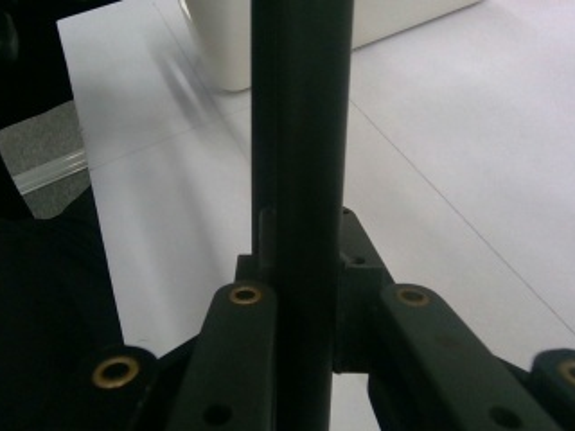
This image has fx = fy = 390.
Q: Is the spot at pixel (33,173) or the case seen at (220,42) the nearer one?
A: Weighing the spot at pixel (33,173) against the case seen at (220,42) for camera distance, the nearer is the case seen at (220,42).
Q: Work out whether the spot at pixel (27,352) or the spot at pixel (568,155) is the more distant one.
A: In this photo, of the spot at pixel (27,352) and the spot at pixel (568,155), the more distant one is the spot at pixel (568,155).
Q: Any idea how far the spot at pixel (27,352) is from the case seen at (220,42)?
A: As the crow flies, the spot at pixel (27,352) to the case seen at (220,42) is 0.228 m.
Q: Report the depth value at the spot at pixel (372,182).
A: The distance between the lens and the spot at pixel (372,182) is 0.252 m.
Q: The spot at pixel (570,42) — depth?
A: The estimated depth of the spot at pixel (570,42) from the camera is 0.314 m.
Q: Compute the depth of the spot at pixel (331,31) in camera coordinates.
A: The z-distance from the camera to the spot at pixel (331,31) is 0.065 m.
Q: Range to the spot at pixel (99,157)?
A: The spot at pixel (99,157) is at a depth of 0.292 m.
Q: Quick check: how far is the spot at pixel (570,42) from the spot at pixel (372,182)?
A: As the crow flies, the spot at pixel (570,42) to the spot at pixel (372,182) is 0.211 m.
